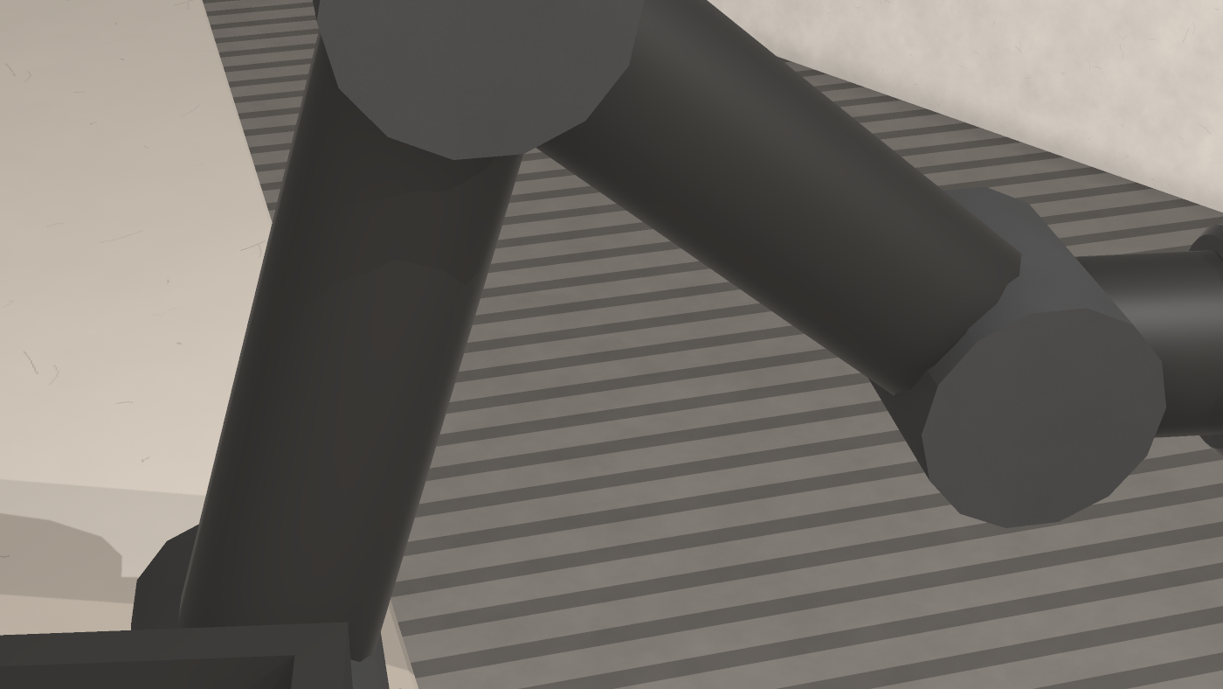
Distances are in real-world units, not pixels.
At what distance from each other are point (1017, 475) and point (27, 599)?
16.02 inches

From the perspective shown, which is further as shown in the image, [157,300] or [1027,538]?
[1027,538]

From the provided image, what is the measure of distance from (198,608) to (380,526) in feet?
0.20

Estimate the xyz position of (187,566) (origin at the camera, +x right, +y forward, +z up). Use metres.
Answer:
(-0.128, 0.604, -0.067)

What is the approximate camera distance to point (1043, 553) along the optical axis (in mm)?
1854

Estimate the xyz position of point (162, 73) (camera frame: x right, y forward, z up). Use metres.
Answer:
(-0.286, 1.271, 0.173)

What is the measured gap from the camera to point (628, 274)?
2.33m

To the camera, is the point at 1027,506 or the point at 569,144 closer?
the point at 569,144

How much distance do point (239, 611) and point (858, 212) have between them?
0.20 meters

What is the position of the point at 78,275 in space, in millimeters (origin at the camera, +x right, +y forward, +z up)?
(-276, 1032, 35)

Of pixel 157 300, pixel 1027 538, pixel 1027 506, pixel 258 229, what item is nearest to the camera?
pixel 1027 506

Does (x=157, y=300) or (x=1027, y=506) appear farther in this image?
(x=157, y=300)

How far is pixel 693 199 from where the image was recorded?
532 mm

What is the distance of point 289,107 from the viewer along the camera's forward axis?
2.75 m

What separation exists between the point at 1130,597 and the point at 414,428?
137.5 cm

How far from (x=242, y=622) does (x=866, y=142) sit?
0.723ft

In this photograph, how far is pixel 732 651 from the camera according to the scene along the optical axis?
1.73 meters

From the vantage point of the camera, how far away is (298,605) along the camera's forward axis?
0.56 m

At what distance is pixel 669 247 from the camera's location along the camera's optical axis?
2392mm

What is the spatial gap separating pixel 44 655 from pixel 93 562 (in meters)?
0.33

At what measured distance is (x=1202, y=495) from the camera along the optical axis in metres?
1.94

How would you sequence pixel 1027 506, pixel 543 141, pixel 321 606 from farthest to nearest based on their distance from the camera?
pixel 1027 506 > pixel 321 606 > pixel 543 141

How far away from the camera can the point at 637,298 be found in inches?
89.80
